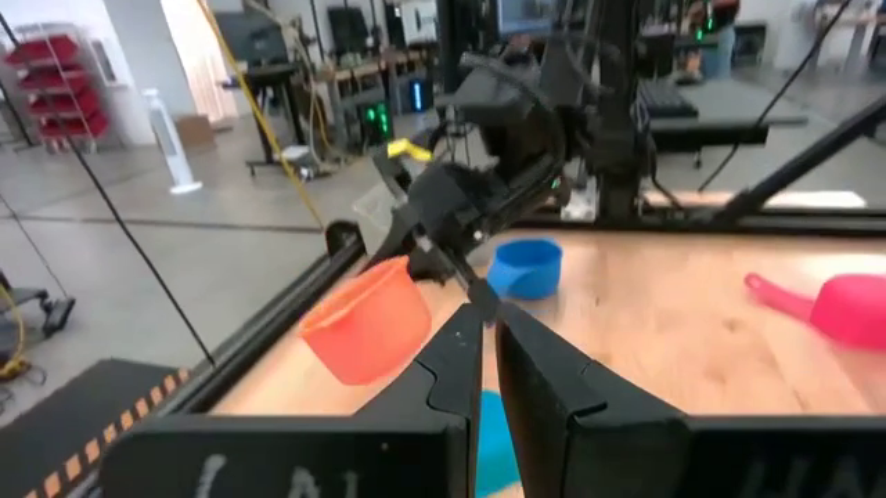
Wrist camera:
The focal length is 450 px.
(1) Along the direction of approach, how far does the blue bowl at <523, 270> lie ahead of the tips, in centimeters? Just the number.
Solution: 35.8
(2) Please report the distance between the fingertips and the light blue cup at <496, 458>. Answer in centimeters. Just the number.
Solution: 22.9
(3) Along the approach direction, how far is the orange cup at <364, 327> past the fingertips, in centimeters? Just the number.
Solution: 15.3
(4) Would you say the blue bowl at <523, 270> is left or right of the gripper?
Solution: right
(5) How should I move, left or right, to get my gripper in line with the orange cup at <364, 327>?
Solution: left
